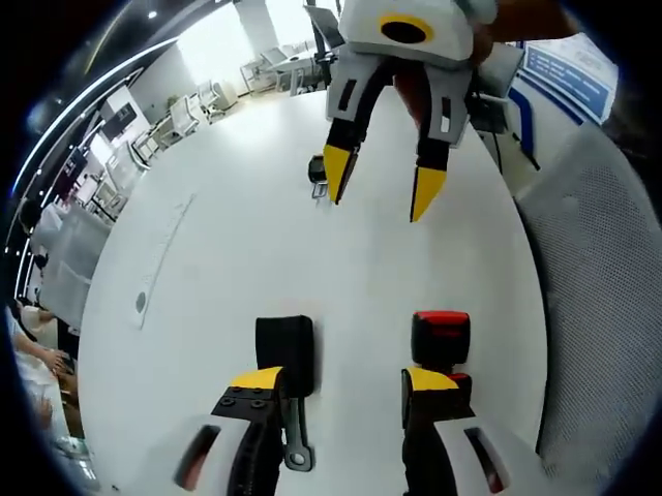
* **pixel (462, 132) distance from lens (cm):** 11.6
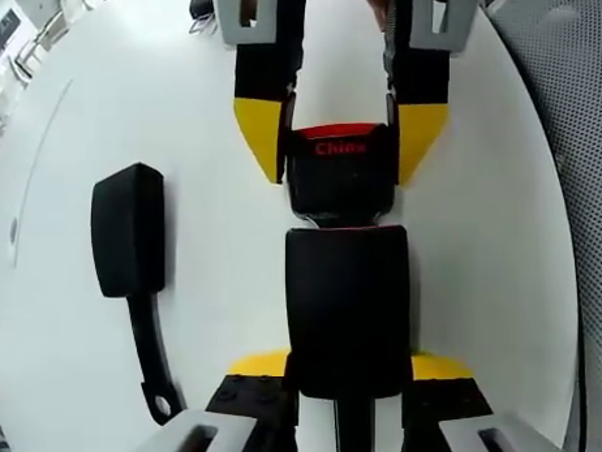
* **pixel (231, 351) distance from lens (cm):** 13.1
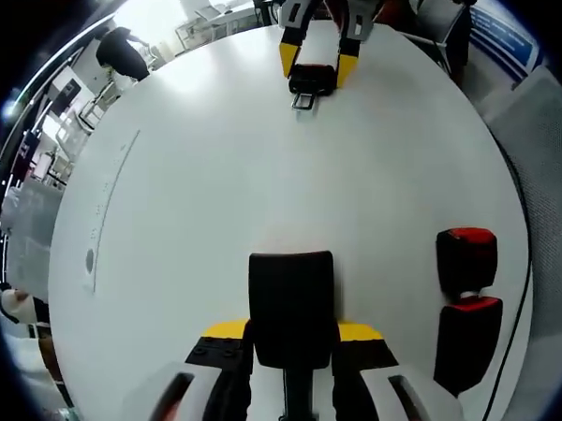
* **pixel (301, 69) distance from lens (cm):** 18.5
